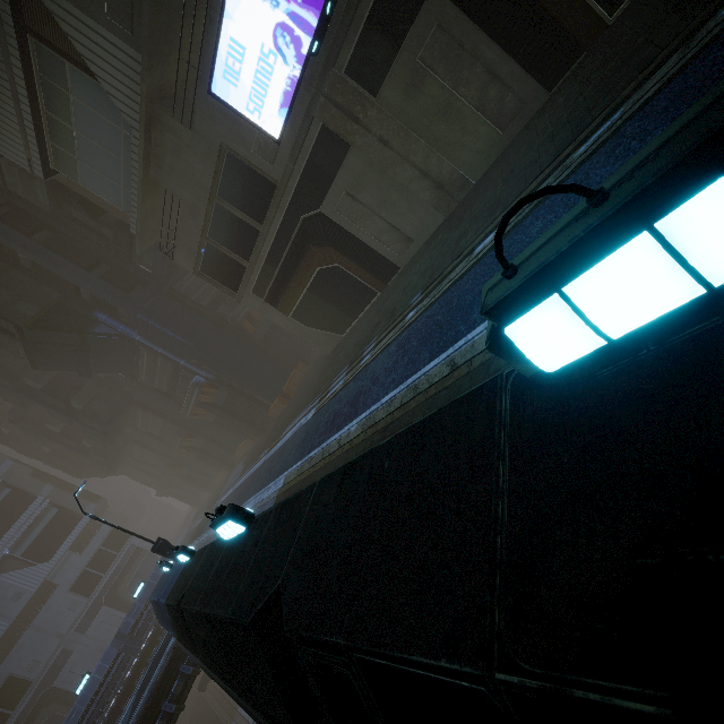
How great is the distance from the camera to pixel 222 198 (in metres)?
16.7

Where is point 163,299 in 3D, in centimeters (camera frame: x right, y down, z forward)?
(-1431, -453, 2609)

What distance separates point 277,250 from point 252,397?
1436 cm

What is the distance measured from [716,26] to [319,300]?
52.5ft

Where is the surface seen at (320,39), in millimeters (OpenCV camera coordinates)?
(-1262, -9870, 11062)

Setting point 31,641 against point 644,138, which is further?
point 31,641

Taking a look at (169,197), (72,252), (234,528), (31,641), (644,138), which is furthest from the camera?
(31,641)

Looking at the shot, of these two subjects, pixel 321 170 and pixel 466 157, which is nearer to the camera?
pixel 466 157

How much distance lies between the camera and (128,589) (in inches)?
1857

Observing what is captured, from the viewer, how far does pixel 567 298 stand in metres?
1.20

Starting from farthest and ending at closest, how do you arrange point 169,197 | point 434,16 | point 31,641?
point 31,641 → point 169,197 → point 434,16

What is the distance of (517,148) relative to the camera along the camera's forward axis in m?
10.7

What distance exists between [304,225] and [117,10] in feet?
29.8

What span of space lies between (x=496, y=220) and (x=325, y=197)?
8.41 meters

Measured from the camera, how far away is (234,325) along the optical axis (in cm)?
2730

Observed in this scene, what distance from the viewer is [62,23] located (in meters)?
13.1

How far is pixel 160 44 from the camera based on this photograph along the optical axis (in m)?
12.8

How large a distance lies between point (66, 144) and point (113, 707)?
35.3 meters

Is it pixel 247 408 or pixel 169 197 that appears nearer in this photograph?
pixel 169 197

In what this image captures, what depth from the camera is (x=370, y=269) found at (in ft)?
55.9

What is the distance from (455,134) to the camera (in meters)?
12.1

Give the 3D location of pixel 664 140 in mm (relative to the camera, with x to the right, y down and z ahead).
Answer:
(798, -583, 955)

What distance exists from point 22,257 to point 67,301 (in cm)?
366
